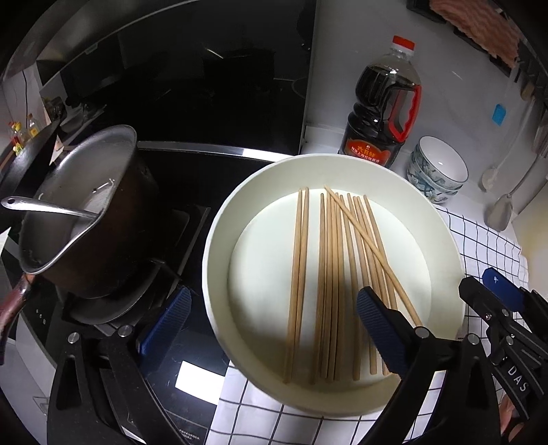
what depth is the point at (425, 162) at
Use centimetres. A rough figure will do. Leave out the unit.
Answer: 27
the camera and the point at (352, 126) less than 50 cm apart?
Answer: yes
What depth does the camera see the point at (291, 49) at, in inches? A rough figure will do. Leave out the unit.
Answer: 8
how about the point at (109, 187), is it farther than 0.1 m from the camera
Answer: yes
